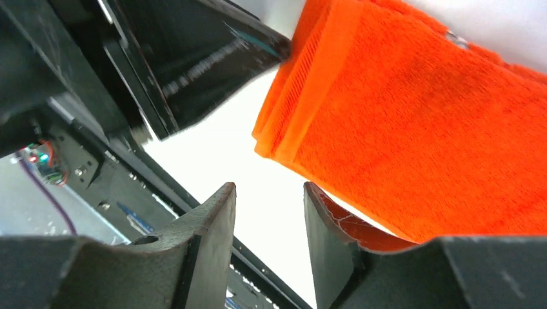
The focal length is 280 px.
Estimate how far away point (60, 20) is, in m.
0.085
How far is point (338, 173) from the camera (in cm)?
19.7
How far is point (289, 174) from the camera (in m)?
0.230
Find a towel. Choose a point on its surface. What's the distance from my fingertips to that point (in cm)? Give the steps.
Where the fingertips would meet: at (269, 186), depth ≈ 15.0 cm
Towel: at (401, 117), depth ≈ 16.4 cm
Forward = object depth − fingertip depth = 16.4 − 15.0 = 1.4 cm
Right of the fingertips ≈ 7.8 cm
Down from the fingertips ≈ -3.9 cm
Distance = √(forward² + right² + down²) = √(1.4² + 7.8² + (-3.9)²) = 8.8 cm
